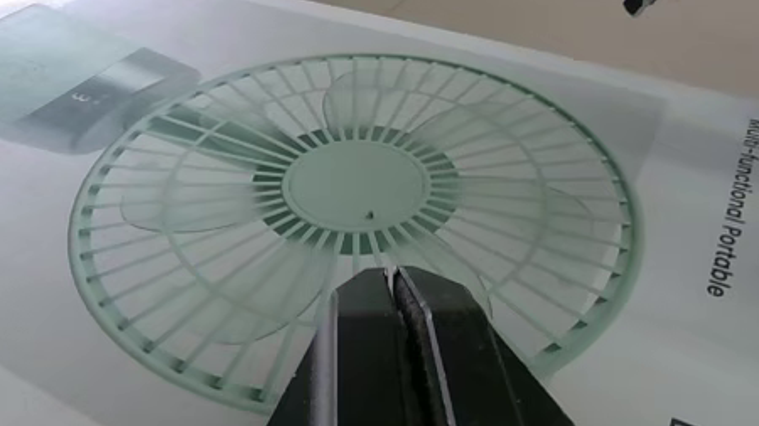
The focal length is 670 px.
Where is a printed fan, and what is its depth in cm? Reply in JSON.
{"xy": [360, 191], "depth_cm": 13.2}
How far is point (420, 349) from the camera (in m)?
0.080
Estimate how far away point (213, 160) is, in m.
0.140
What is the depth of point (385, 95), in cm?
16.0
